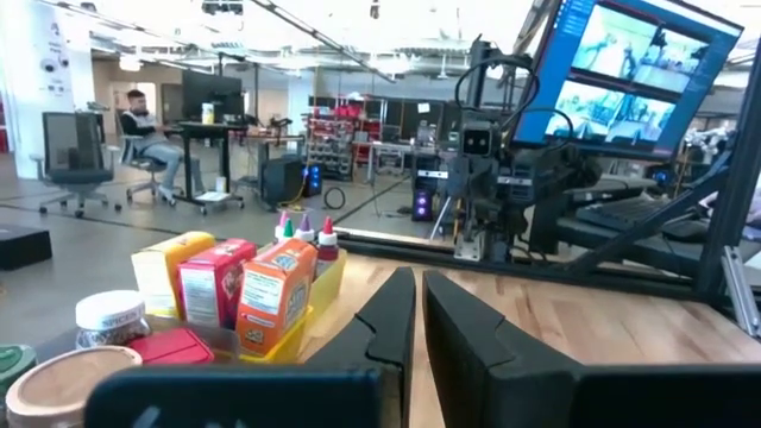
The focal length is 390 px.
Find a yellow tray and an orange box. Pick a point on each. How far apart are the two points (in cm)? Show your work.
Yellow tray: at (283, 354), depth ≈ 32.5 cm
Orange box: at (278, 275), depth ≈ 29.7 cm
Gap across the image ≈ 7.2 cm
Depth gap = 32.5 - 29.7 = 2.8 cm
Distance = sqrt(gap across the image^2 + depth gap^2) = sqrt(7.2^2 + 2.8^2) = 7.7 cm
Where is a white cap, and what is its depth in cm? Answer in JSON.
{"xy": [109, 309], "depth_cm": 25.1}
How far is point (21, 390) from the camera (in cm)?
18.4
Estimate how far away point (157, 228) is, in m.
2.592
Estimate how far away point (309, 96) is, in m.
4.498
